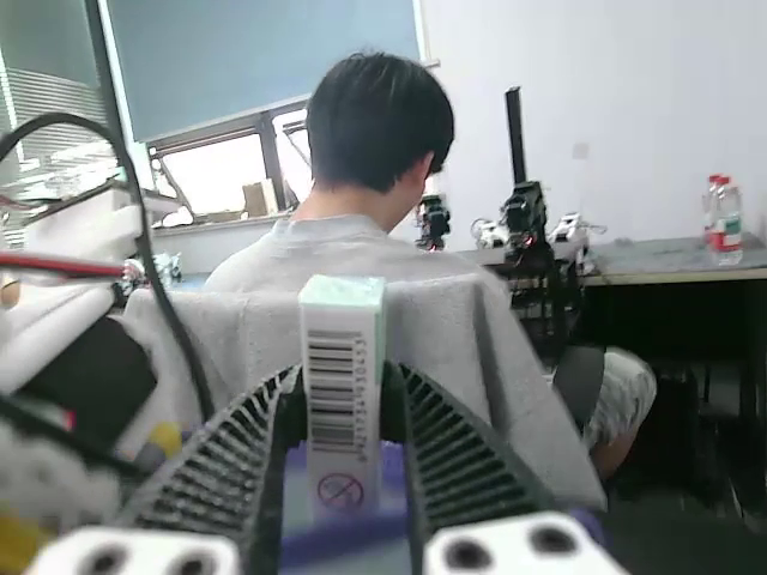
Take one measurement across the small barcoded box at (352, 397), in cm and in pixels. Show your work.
True span: about 1.7 cm
Endpoints: (306, 397), (380, 397)
Apparent span = 380 - 306 = 74 px
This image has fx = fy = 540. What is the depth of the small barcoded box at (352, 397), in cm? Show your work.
Depth = focal length * true span / apparent span = 540 * 1.7 / 74 = 12.4 cm
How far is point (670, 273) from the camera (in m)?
1.08
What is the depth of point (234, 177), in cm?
207.2
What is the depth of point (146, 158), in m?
2.21
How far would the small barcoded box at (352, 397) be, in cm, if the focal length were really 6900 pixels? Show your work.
Depth = focal length * true span / apparent span = 6900 * 1.7 / 74 = 158.5 cm
